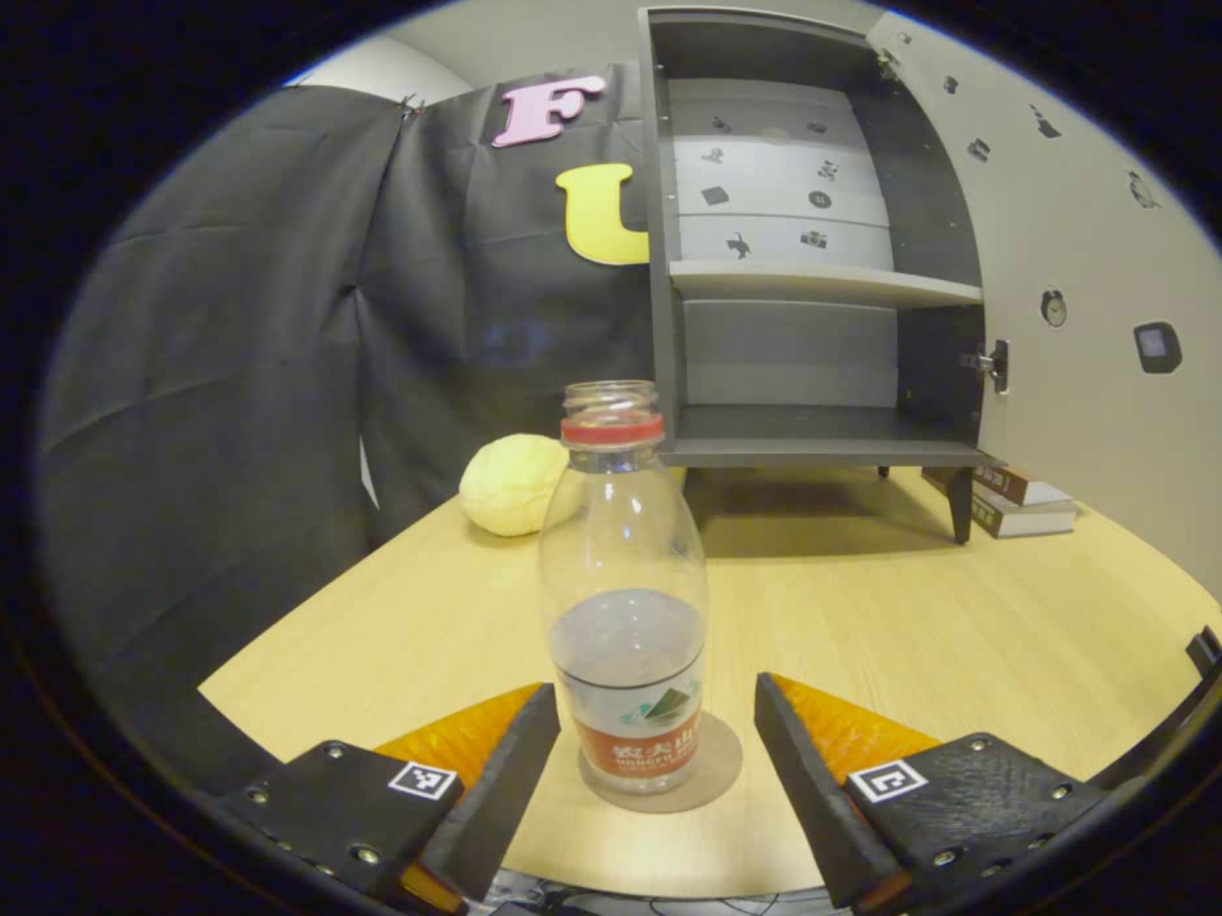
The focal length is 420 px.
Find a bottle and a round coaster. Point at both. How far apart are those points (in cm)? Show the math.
Bottle: at (622, 560), depth: about 13.1 cm
Round coaster: at (708, 783), depth: about 18.5 cm
Difference in the image plane: about 17.9 cm
Depth difference = 18.5 - 13.1 = 5.4 cm
Total distance = sqrt(difference in the image plane^2 + depth difference^2) = sqrt(17.9^2 + 5.4^2) = 18.7 cm
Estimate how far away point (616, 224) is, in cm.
69.5
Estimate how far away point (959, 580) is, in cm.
36.1
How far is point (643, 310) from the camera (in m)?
0.743
